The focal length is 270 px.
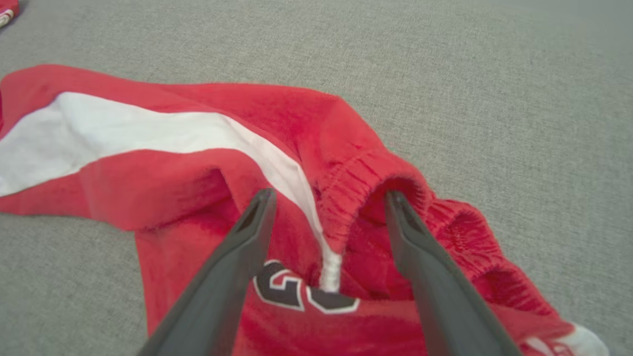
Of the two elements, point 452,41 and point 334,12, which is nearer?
point 452,41

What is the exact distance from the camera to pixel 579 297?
124 millimetres

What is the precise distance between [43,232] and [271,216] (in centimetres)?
16.5

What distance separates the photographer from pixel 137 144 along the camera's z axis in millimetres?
114

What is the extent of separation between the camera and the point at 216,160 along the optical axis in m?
0.10

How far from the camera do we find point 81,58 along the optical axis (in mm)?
225

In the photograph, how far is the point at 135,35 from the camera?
233 mm

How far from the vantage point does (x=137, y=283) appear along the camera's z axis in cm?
14.2

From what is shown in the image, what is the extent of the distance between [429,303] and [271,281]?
0.158ft

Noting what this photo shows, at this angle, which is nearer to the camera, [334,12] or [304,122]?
[304,122]

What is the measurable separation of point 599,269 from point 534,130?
0.09 meters

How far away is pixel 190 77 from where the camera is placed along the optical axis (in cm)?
20.2

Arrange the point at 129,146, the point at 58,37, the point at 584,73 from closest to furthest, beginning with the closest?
the point at 129,146
the point at 584,73
the point at 58,37

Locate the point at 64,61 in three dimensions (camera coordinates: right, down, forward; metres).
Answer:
(-0.218, -0.101, 0.224)

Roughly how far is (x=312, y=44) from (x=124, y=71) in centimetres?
15.1

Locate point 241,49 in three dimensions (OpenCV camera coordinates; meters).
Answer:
(-0.059, -0.102, 0.213)

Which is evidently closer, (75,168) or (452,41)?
(75,168)

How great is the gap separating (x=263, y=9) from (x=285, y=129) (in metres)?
0.17

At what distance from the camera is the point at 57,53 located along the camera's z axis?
23.1cm

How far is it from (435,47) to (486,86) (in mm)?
50

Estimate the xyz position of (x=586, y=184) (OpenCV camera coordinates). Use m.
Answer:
(0.155, 0.004, 0.148)

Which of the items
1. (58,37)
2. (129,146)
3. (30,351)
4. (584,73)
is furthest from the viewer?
(58,37)

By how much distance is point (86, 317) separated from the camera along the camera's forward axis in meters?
0.14
